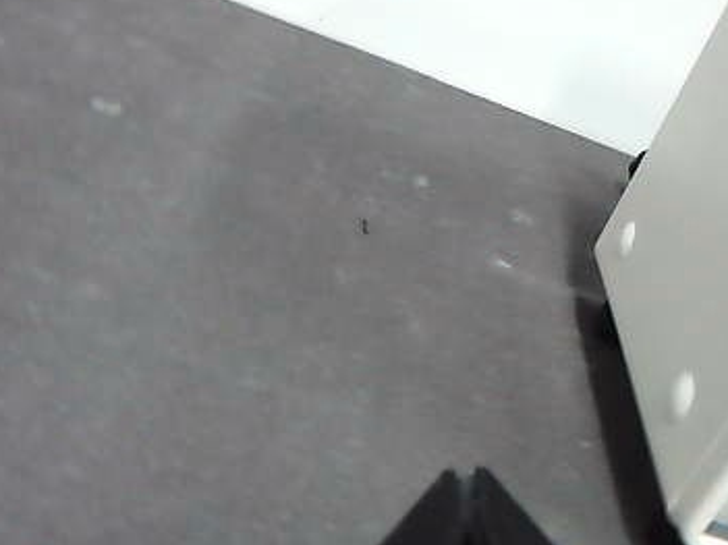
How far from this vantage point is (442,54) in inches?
27.55

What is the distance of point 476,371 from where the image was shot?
0.404 metres

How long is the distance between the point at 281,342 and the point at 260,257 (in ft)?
0.192

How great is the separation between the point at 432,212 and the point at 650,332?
174mm

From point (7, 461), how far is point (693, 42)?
0.566 m

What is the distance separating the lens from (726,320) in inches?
12.51

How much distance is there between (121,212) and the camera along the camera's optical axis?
0.414 m

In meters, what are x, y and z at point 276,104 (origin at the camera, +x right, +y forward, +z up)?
(-0.051, 0.569, 0.100)

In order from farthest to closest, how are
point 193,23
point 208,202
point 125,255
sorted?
1. point 193,23
2. point 208,202
3. point 125,255

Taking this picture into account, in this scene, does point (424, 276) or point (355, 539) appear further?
point (424, 276)

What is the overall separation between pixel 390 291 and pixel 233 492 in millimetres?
155

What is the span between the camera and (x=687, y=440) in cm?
31.9

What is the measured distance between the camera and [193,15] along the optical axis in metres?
0.642

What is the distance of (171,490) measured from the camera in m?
0.295

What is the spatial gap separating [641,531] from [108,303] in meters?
0.217

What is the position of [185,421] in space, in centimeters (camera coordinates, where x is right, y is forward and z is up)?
(-5.9, 32.1, -5.0)

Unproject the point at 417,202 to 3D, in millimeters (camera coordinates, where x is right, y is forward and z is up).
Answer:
(30, 525, 39)

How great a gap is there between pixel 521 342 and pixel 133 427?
19.3 centimetres

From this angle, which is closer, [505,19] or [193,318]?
[193,318]

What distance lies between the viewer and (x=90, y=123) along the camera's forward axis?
0.471m

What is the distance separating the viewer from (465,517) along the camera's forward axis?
10.5 centimetres

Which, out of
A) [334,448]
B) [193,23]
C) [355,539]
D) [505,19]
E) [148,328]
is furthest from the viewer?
[505,19]

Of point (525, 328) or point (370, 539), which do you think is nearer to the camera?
point (370, 539)
